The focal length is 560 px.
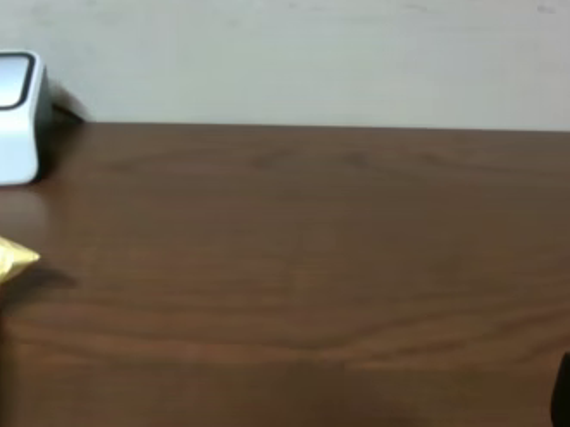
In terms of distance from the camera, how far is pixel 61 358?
0.31m

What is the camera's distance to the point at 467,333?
0.34 meters

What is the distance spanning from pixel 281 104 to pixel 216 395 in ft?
1.18

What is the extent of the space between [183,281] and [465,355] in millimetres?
181

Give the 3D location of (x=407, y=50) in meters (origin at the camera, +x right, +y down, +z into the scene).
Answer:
(0.120, -0.161, 0.557)

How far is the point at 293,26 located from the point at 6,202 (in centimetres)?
30.9

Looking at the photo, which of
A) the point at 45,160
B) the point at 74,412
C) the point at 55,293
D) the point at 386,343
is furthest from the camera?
the point at 45,160

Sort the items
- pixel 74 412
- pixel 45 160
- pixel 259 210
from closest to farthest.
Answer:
1. pixel 74 412
2. pixel 259 210
3. pixel 45 160

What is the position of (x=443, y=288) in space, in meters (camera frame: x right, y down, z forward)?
(0.104, 0.049, 0.375)

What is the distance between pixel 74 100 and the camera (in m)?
0.58

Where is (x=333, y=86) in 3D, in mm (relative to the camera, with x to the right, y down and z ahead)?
(49, -129, 575)

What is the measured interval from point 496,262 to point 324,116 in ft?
0.85

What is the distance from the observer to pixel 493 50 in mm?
558

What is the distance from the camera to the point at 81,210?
1.451 ft

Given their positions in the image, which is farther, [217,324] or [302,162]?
[302,162]

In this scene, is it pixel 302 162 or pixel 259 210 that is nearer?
pixel 259 210

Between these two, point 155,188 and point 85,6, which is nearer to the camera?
point 155,188

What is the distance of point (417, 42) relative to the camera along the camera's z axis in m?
0.55

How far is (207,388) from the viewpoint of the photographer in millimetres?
297

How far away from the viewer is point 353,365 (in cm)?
31.4

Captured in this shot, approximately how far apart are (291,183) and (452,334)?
203mm

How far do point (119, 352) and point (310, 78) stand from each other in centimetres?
35.5

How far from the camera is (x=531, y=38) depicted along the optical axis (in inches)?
21.75
